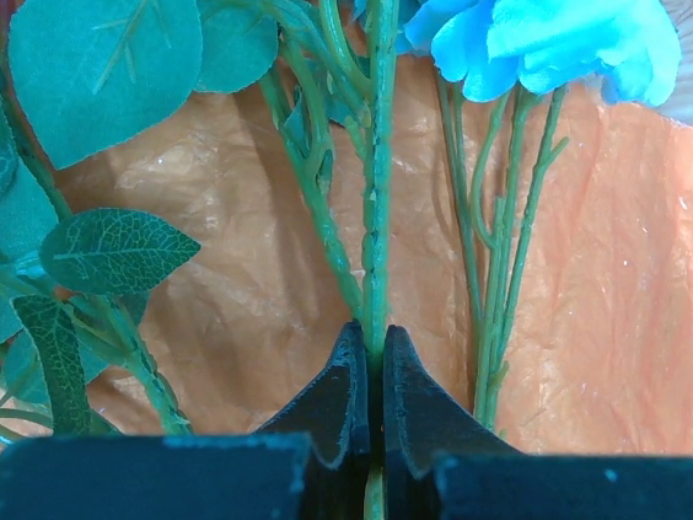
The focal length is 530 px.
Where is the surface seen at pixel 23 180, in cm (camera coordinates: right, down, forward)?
(-6.1, -1.5, 10.4)

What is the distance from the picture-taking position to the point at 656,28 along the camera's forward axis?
128 mm

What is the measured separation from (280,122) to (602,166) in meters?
0.113

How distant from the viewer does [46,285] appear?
0.362 feet

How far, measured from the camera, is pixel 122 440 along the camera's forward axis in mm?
35

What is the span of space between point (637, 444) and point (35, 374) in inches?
7.41

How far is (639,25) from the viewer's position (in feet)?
0.410

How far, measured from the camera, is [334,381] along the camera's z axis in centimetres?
10.1

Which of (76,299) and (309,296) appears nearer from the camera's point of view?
(76,299)

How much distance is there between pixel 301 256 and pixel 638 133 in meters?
0.131

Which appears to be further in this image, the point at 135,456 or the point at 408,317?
the point at 408,317

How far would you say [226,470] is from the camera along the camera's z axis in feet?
0.108

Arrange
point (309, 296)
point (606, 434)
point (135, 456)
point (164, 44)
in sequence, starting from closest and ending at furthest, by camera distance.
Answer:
point (135, 456) → point (164, 44) → point (309, 296) → point (606, 434)

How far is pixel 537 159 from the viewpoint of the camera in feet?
0.572

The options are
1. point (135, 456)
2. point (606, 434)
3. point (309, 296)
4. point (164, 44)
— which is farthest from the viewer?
point (606, 434)

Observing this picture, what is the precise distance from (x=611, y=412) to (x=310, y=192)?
0.426ft

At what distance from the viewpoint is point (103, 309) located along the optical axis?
118 mm

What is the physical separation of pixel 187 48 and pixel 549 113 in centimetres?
12.0

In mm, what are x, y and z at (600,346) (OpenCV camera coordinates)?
(89, 30, 179)

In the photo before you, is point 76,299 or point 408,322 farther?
point 408,322

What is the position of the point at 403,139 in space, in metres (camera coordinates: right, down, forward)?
(0.018, -0.037, 0.162)

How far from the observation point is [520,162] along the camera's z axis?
0.172m

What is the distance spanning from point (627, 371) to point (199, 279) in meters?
0.148
